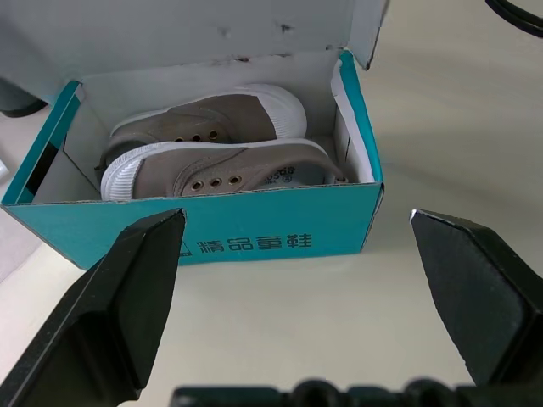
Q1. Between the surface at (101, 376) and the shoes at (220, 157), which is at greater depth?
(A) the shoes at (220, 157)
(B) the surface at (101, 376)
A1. A

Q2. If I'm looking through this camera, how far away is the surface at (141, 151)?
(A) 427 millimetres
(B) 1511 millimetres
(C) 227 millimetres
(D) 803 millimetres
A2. C

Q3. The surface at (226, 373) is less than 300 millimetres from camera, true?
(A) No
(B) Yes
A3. B

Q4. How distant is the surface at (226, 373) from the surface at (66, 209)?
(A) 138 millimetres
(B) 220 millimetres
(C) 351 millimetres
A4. A

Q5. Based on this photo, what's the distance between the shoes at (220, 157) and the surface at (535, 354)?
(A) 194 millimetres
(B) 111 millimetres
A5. A

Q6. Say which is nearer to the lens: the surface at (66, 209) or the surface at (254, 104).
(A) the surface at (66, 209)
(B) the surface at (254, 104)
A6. A

